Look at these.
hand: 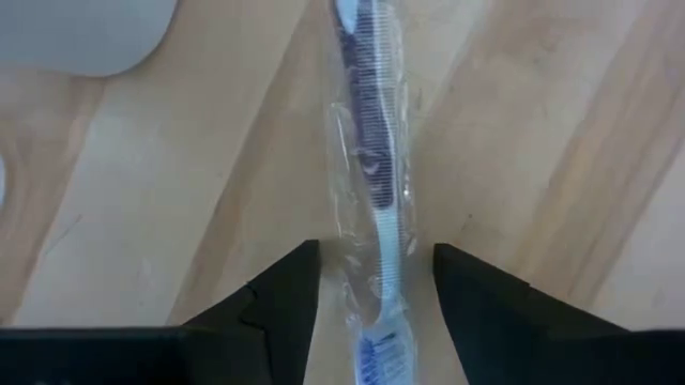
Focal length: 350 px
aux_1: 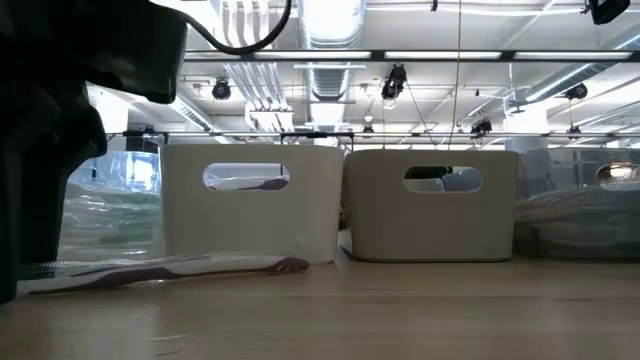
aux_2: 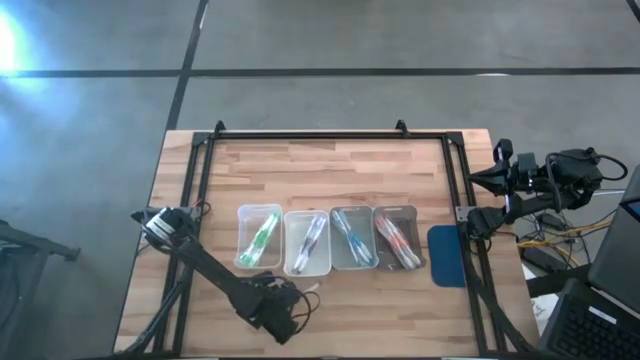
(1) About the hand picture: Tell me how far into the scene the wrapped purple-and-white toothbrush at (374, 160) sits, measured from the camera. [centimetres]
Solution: 10.1
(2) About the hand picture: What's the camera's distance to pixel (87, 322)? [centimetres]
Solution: 10.7
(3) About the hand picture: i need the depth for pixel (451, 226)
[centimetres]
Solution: 10.6
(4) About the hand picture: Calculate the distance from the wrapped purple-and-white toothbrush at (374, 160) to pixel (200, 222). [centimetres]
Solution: 5.5
